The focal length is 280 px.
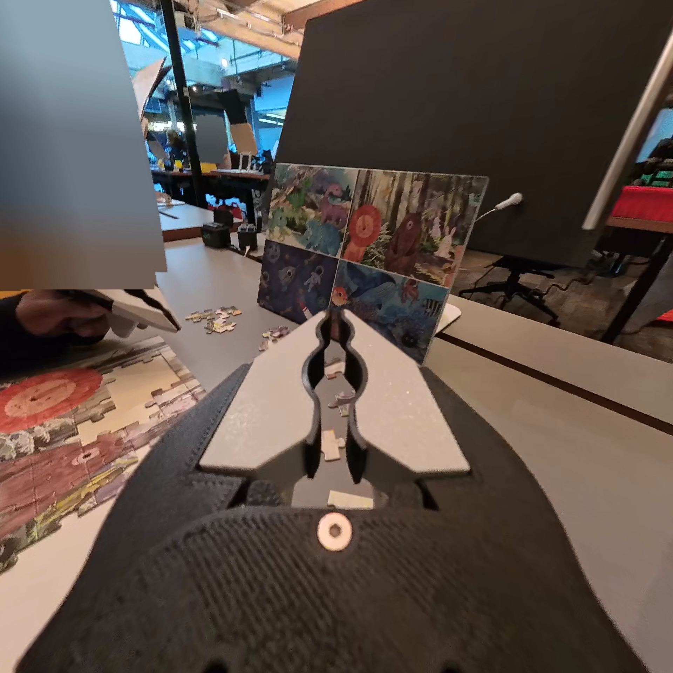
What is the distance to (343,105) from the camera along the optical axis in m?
0.400

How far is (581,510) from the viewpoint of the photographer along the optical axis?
0.709ft

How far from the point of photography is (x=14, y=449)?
0.240m

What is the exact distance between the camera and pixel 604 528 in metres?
0.207

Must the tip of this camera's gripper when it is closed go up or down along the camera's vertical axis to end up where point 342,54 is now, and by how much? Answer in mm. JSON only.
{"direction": "up", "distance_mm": 383}

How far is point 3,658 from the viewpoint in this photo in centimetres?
14.2

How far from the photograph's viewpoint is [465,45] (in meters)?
0.307

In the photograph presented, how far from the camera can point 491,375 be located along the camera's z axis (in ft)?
1.162

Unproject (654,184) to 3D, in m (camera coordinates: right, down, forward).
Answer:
(1.571, -0.748, 1.393)

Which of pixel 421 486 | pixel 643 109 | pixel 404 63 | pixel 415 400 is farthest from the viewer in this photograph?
pixel 404 63

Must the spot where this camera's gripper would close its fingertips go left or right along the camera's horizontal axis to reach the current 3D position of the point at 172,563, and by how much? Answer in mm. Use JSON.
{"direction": "left", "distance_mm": 27}

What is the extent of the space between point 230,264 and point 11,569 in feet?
1.924

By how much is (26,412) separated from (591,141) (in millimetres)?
588

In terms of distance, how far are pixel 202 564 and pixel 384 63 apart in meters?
0.504

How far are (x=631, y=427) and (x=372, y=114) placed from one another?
1.546 ft

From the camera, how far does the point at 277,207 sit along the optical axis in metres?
0.436

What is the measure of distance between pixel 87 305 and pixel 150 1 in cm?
741.3

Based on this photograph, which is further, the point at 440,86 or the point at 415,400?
the point at 440,86

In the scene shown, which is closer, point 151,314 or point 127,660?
point 127,660

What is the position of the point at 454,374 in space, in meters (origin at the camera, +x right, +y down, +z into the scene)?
(0.148, 0.048, 0.353)

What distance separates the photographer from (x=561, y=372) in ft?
1.200

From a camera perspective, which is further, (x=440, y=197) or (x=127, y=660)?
(x=440, y=197)

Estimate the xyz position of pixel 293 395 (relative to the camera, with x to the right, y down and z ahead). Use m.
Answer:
(-0.012, 0.017, 0.083)

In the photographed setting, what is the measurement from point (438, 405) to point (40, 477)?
1.014ft

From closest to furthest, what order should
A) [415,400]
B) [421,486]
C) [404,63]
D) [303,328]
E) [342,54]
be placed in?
[421,486] < [415,400] < [303,328] < [404,63] < [342,54]

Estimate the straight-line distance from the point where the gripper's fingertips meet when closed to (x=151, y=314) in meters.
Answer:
0.261

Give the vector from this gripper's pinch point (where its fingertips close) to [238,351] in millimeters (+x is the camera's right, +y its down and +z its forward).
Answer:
(-130, 35, 223)
